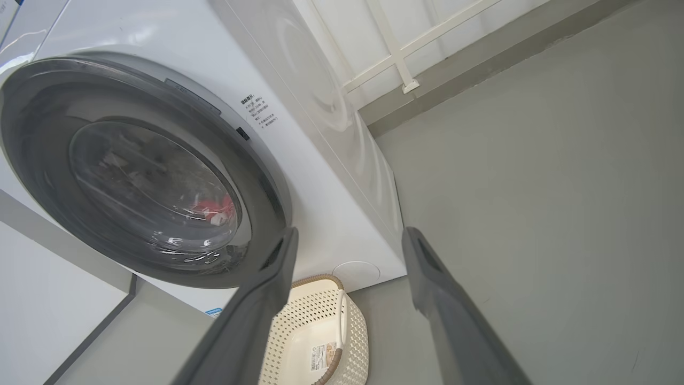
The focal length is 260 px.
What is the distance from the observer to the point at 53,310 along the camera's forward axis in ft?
4.82

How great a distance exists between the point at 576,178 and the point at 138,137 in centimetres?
86.7

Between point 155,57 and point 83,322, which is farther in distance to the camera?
point 83,322

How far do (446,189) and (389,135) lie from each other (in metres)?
0.54

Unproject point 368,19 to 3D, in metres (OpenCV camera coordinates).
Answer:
(0.120, -0.843, 1.117)

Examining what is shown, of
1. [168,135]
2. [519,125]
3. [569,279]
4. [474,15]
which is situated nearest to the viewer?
[168,135]

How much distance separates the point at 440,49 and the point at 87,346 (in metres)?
2.68

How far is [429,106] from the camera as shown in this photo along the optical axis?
115.4cm

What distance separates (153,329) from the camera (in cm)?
123.3

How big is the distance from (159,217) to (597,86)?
1210 mm

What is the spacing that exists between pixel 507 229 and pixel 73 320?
7.562 feet

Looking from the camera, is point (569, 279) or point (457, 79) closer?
point (569, 279)

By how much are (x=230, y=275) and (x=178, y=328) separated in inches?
30.41

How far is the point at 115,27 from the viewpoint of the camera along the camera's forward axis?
30.7 cm

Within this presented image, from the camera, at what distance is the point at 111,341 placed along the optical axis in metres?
1.44

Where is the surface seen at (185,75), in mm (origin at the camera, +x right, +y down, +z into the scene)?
(-209, -187, 346)

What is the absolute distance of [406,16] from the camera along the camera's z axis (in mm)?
1113

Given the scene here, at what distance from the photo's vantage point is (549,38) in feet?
3.09

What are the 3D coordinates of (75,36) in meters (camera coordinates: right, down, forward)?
(-0.338, -0.227, 0.312)

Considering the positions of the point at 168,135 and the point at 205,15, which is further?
the point at 168,135

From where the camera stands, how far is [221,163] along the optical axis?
0.38 m

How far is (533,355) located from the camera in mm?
406

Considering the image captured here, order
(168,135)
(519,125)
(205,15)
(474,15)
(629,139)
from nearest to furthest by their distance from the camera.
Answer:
(205,15) → (168,135) → (629,139) → (519,125) → (474,15)
